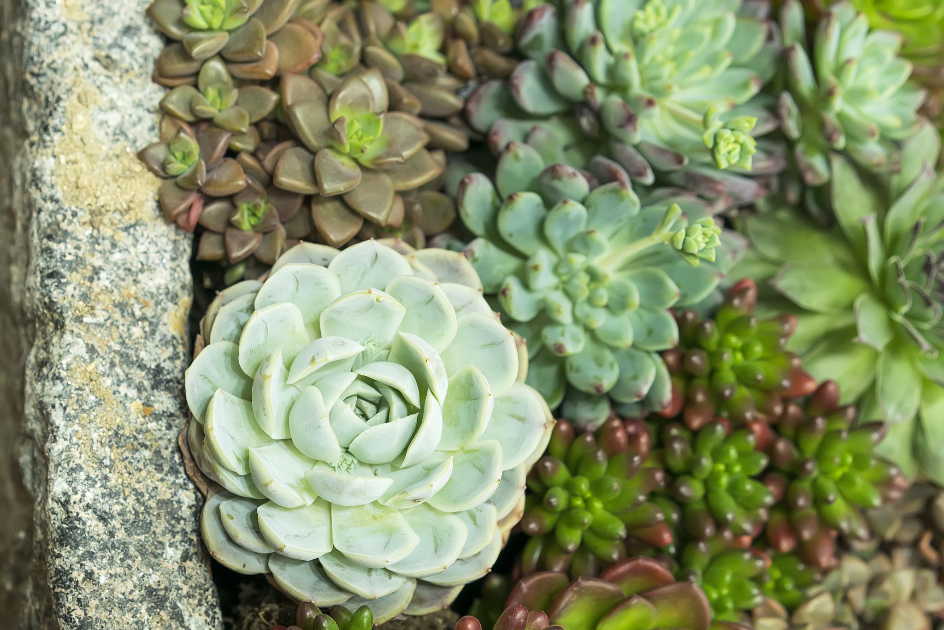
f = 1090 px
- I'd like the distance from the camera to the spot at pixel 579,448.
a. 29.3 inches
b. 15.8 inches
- b
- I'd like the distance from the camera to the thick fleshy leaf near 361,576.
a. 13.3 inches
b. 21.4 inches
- a
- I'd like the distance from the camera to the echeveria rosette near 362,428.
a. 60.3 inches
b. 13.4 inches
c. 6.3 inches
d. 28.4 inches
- b
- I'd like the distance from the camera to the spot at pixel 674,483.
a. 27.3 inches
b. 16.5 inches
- b
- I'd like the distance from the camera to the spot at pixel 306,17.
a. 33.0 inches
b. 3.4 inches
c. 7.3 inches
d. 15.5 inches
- d
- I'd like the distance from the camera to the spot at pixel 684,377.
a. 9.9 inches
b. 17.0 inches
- b
